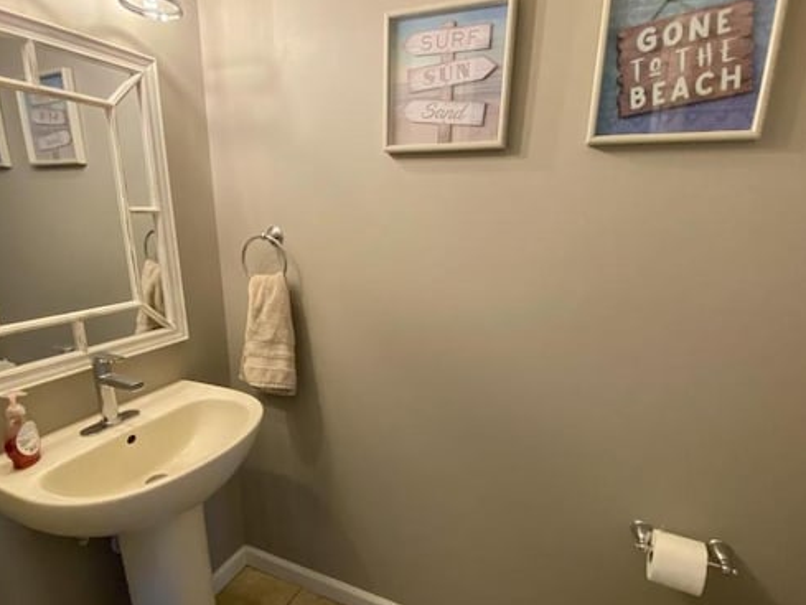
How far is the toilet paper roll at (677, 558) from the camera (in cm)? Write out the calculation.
Opposite edges: (647, 555), (708, 572)
True size: about 14.6 cm
Size in the image = sqrt((708 - 647)^2 + (572 - 555)^2) = 63 px
Focal length: about 470 px
Depth = focal length * true size / size in the image = 470 * 14.6 / 63 = 108.9 cm
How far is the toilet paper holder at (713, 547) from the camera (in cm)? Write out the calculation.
Opposite edges: (632, 537), (734, 561)
True size: about 25.3 cm
Size in the image = sqrt((734 - 632)^2 + (561 - 537)^2) = 105 px
Depth = focal length * true size / size in the image = 470 * 25.3 / 105 = 113.2 cm
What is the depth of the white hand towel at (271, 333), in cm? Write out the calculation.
Opposite edges: (268, 273), (268, 393)
True size: about 37.3 cm
Size in the image = 393 - 273 = 120 px
Depth = focal length * true size / size in the image = 470 * 37.3 / 120 = 146.1 cm
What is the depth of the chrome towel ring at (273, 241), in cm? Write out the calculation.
Opposite edges: (279, 226), (246, 275)
True size: about 18.3 cm
Size in the image = sqrt((279 - 246)^2 + (275 - 226)^2) = 59 px
Depth = focal length * true size / size in the image = 470 * 18.3 / 59 = 145.8 cm
